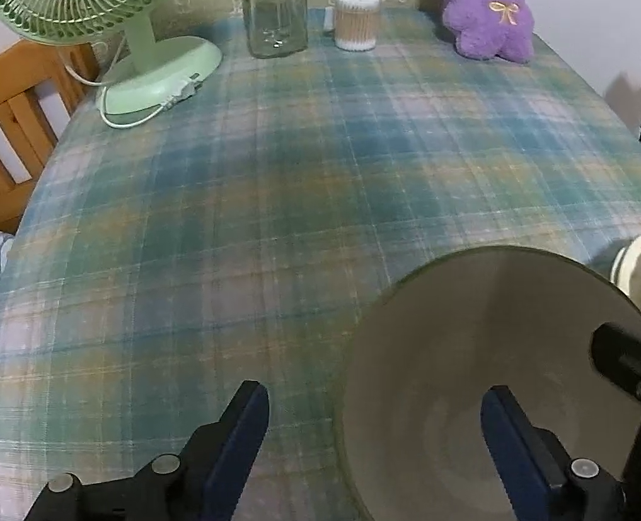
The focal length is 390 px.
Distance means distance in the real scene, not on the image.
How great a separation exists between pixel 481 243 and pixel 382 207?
0.08 meters

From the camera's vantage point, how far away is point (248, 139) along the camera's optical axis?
338 millimetres

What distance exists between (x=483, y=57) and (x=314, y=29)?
23.2cm

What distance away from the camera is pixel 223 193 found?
300 mm

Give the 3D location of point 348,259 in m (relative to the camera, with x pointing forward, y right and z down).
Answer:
(0.258, 0.019, -0.001)

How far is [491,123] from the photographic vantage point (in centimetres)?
34.3

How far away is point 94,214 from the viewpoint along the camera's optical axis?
300 mm

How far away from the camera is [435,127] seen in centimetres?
33.8

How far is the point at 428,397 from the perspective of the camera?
0.446 feet

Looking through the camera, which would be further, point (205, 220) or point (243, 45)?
point (243, 45)

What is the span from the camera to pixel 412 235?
0.27 metres

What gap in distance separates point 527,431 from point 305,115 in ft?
1.11

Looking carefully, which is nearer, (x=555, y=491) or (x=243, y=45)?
(x=555, y=491)

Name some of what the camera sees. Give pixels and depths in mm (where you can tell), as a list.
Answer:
- plaid tablecloth [304, 175]: 306 mm
- olive glass bowl [431, 393]

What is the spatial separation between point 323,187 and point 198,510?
258 millimetres

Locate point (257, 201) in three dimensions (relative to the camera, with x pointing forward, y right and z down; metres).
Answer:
(0.292, -0.049, -0.045)

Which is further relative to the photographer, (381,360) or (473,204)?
(473,204)

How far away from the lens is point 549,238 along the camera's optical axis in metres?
0.26
